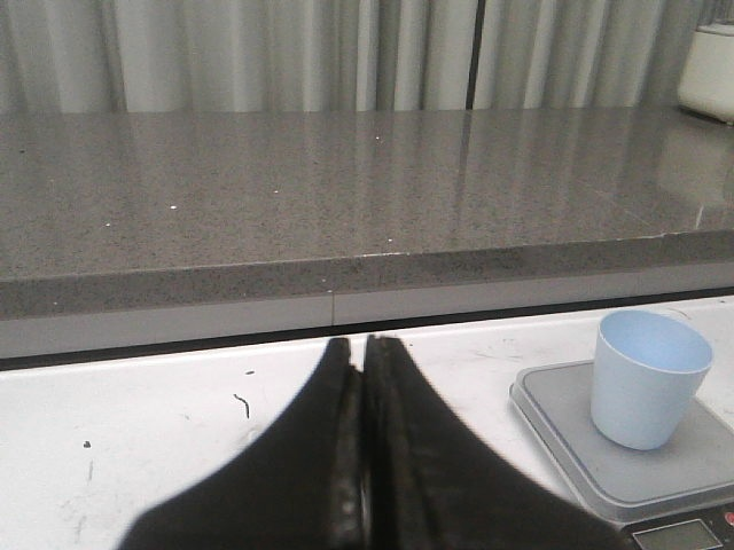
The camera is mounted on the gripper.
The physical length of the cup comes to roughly 101 mm.
